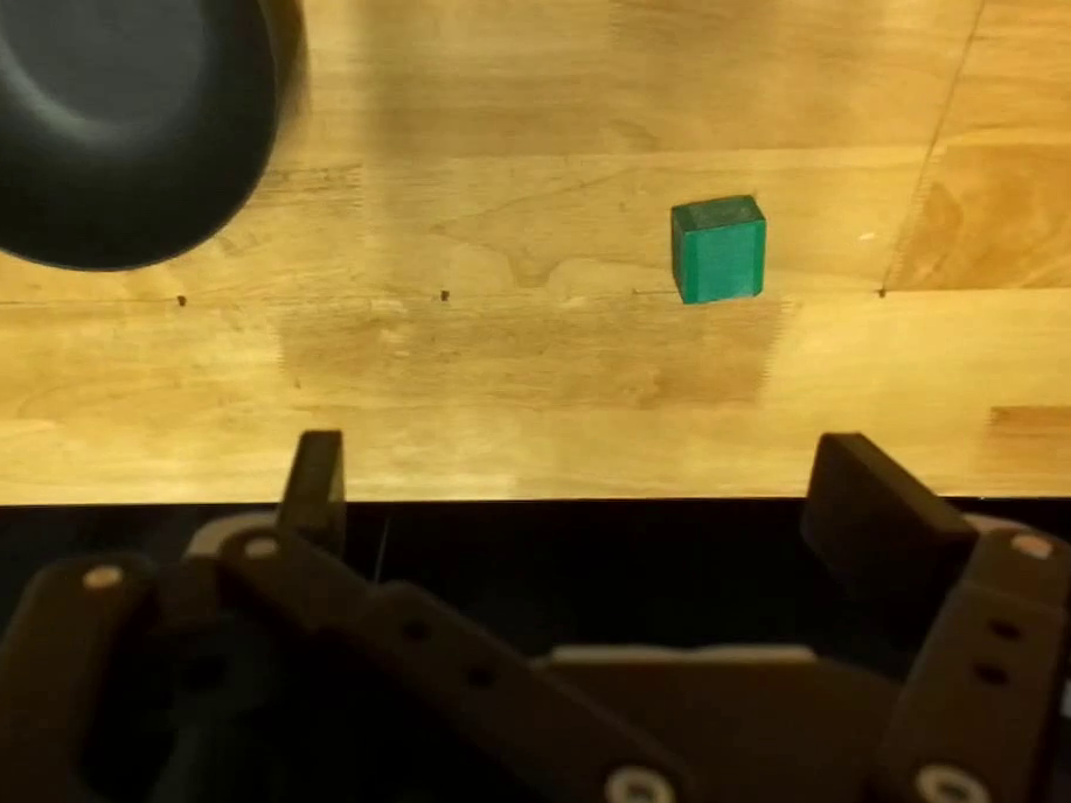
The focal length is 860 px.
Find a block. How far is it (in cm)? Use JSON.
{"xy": [721, 251], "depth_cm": 38.8}
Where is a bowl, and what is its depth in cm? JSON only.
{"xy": [77, 151], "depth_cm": 39.8}
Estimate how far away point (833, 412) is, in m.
0.477
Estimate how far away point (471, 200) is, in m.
0.415
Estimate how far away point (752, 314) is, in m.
0.444
